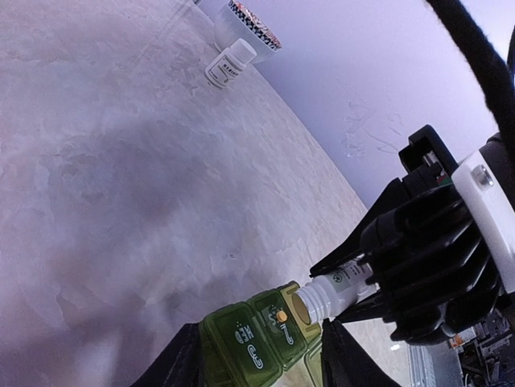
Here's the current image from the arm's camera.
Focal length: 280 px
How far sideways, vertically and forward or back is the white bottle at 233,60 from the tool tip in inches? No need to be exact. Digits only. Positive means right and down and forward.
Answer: (-1, -4, 11)
